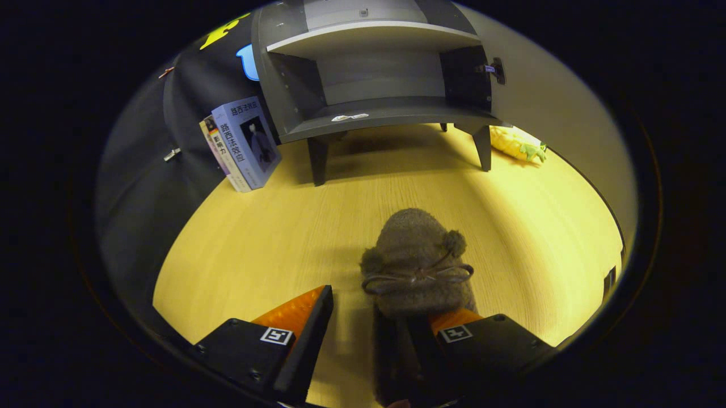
| the shoe cabinet near 374,80 depth from viewpoint | 407 millimeters |
| straight-line distance the wooden floor near 272,238 to the shoe cabinet near 374,80 | 532 millimeters |
| the wooden floor near 272,238 camera range | 267 millimeters |
| range to pixel 405,204 | 270 millimeters |
| pixel 433,175 depth | 310 millimeters |
